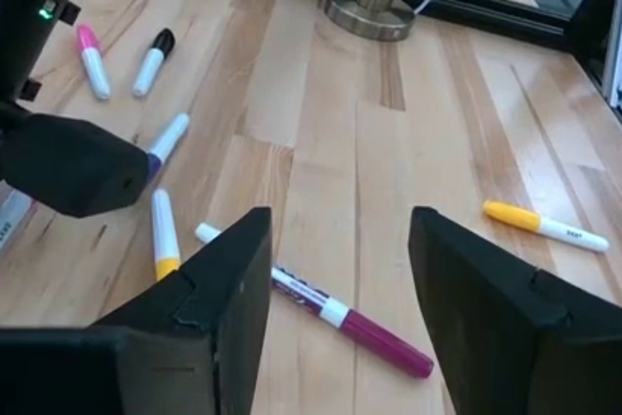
<question>You're trying to reach the purple marker near (351, 315). Move left or right?</question>
<answer>right</answer>
<question>In the wrist image, what vertical offset does the purple marker near (351, 315) have from the end effector's pointing axis (centimetres)? Just the number. Count up as positive.</question>
<answer>-10.3</answer>
<question>Approach-axis distance from fingertips to the purple marker near (351, 315), please. [centimetres] Just the number.</question>
<answer>10.0</answer>
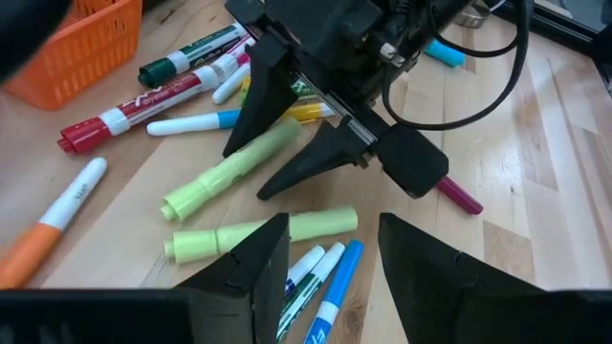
<question>You're trying to reach the orange bin near (72, 48). Move left or right?</question>
<answer>left</answer>
<question>In the wrist image, what vertical offset does the orange bin near (72, 48) have from the end effector's pointing axis (centimetres)? Just the number. Positive means up.</question>
<answer>6.5</answer>
<question>Approach-axis distance from fingertips to the orange bin near (72, 48), please. [centimetres] Just the number.</question>
<answer>11.2</answer>
